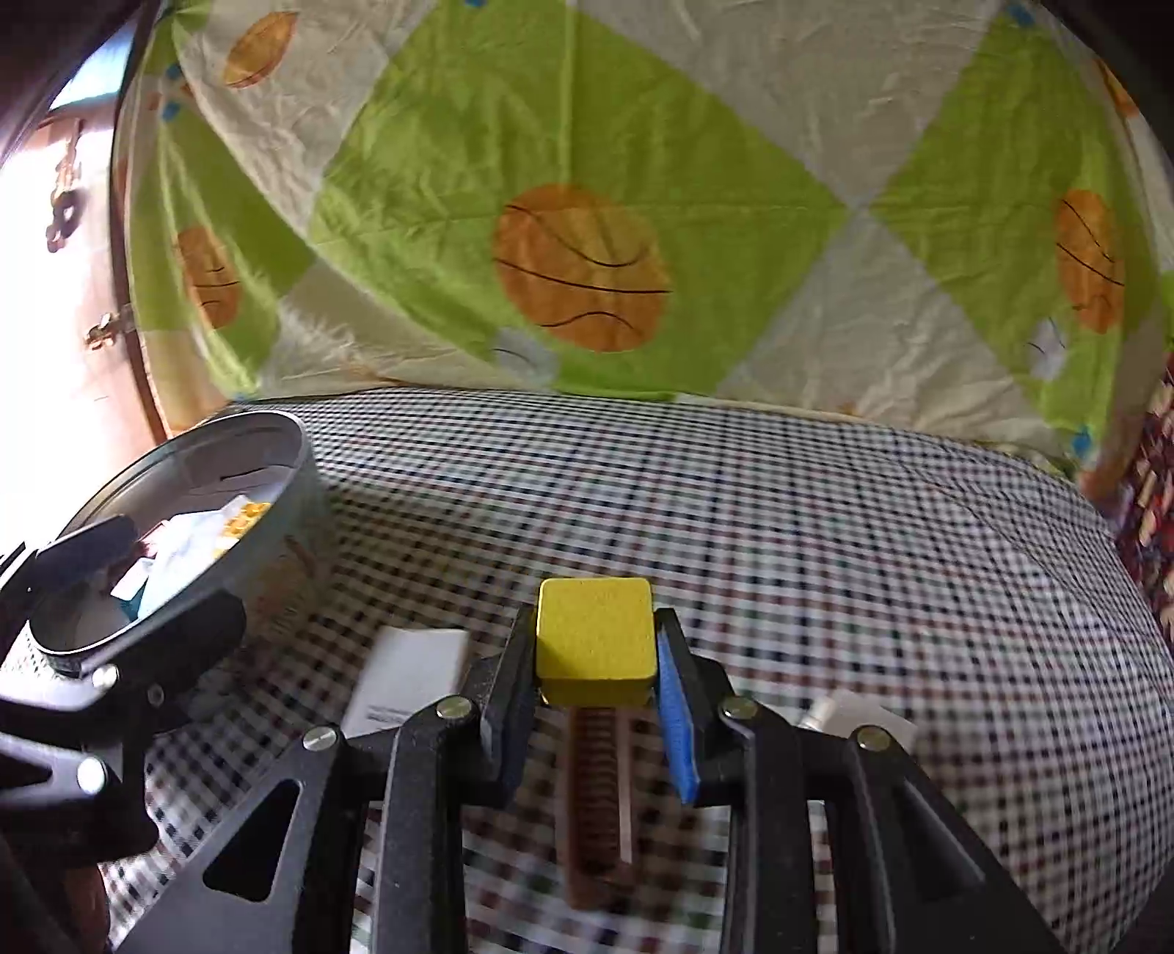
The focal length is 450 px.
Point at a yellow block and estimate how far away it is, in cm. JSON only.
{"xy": [596, 643], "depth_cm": 10.4}
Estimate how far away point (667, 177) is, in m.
0.287
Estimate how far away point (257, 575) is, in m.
0.168
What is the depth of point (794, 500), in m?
0.293
